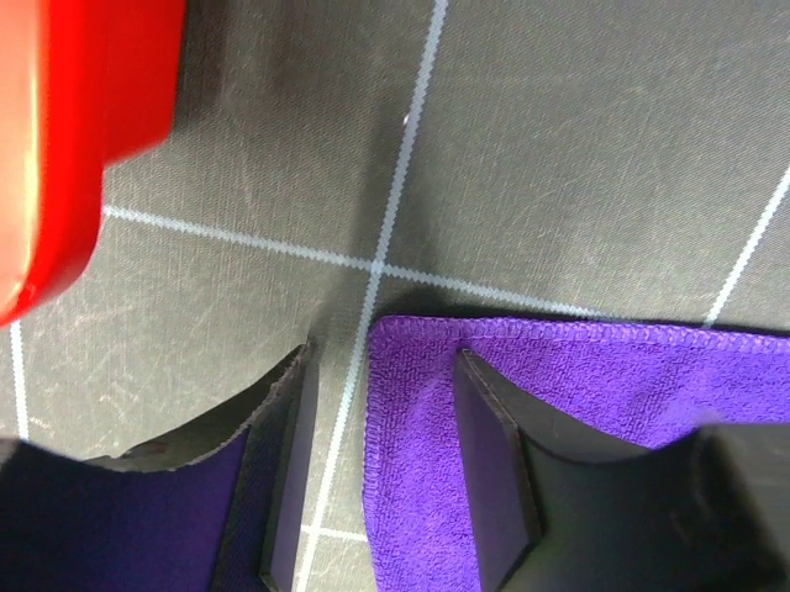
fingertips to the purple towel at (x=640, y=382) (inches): 3.3
